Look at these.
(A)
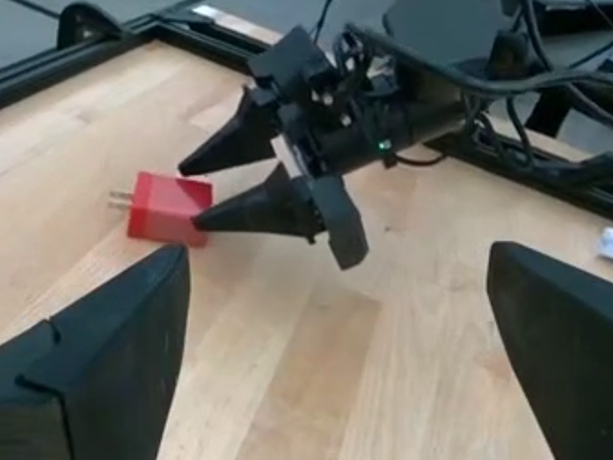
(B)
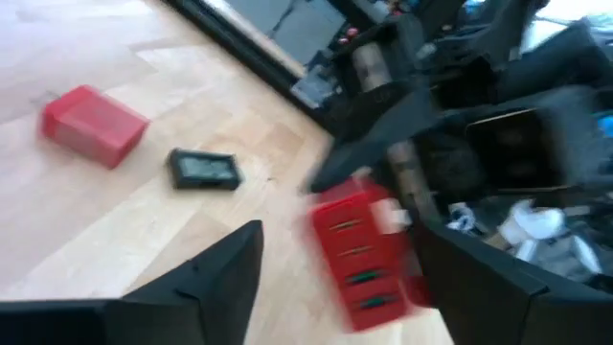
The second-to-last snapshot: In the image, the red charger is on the left.
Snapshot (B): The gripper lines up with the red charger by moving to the left.
